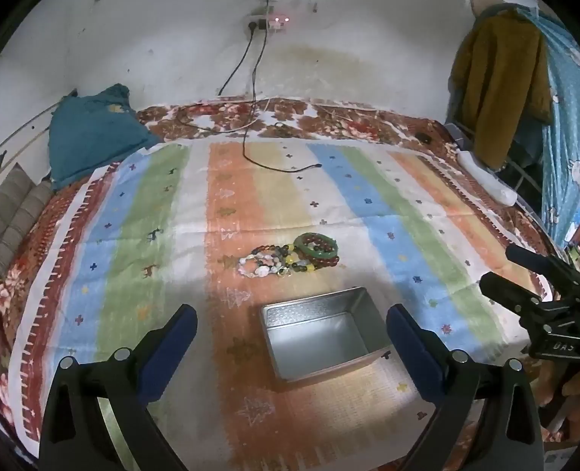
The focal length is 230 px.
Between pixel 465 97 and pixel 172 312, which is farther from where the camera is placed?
pixel 465 97

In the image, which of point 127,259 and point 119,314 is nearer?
point 119,314

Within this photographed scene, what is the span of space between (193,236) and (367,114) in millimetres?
1005

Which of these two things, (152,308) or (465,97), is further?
(465,97)

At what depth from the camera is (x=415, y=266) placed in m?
0.416

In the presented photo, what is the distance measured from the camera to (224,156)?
61.7 cm

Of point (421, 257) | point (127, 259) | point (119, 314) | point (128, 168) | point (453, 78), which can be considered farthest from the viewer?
point (453, 78)

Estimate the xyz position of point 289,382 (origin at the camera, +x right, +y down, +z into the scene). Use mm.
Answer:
(-1, 147, 200)

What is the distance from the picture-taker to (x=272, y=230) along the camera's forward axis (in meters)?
0.438

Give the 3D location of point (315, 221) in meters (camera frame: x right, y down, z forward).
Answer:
(0.052, -0.028, 0.471)

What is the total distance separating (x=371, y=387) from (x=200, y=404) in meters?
0.214

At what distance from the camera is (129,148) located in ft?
1.928

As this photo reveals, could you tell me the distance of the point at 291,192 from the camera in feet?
1.752

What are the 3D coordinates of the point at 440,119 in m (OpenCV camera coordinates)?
(0.954, -0.748, 1.118)

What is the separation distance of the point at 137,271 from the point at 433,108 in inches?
62.60

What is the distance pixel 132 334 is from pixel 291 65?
1.112 meters

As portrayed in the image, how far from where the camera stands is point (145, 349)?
68 millimetres

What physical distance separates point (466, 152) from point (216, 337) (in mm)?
1335

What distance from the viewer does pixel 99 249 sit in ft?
1.112

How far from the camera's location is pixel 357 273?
388mm

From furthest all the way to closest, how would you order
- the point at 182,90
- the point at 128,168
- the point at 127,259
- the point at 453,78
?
the point at 453,78
the point at 182,90
the point at 128,168
the point at 127,259

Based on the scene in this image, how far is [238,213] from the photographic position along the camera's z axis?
0.459 m

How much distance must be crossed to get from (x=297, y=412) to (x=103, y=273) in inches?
14.78
